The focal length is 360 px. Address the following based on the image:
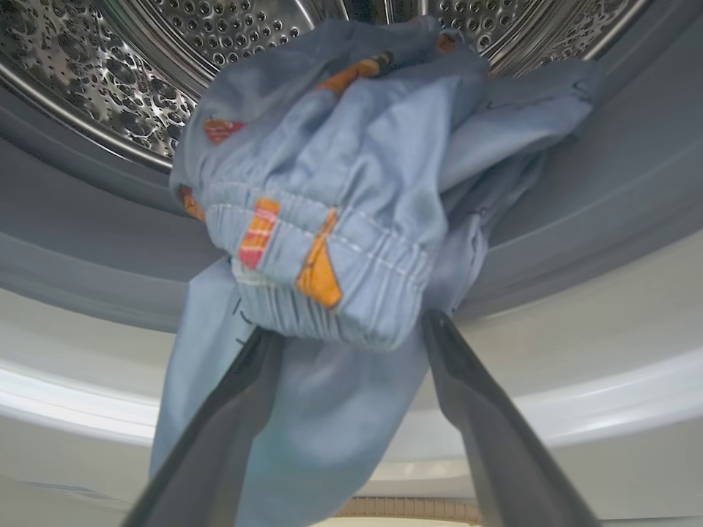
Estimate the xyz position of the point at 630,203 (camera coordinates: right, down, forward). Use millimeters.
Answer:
(84, -18, 107)

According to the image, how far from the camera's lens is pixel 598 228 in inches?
4.45

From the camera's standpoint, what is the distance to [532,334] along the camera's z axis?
14.2 centimetres

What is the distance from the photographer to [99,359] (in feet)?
0.58

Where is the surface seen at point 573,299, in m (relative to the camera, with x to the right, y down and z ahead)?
(0.081, 0.013, 0.130)

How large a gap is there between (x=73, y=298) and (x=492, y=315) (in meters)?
0.17

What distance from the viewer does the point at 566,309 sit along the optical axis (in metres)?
0.13

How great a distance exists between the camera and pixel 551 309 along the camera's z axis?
0.439ft

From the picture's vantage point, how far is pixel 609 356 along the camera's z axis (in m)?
0.14

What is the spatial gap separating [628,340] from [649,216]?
0.189 feet

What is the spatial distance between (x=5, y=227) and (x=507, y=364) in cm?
20.7

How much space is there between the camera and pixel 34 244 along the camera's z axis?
13.0cm

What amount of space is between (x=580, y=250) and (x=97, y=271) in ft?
0.58

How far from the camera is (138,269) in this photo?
0.471 ft

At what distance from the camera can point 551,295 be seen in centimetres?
13.0

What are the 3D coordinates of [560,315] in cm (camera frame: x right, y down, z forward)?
(7.9, 2.0, 13.5)
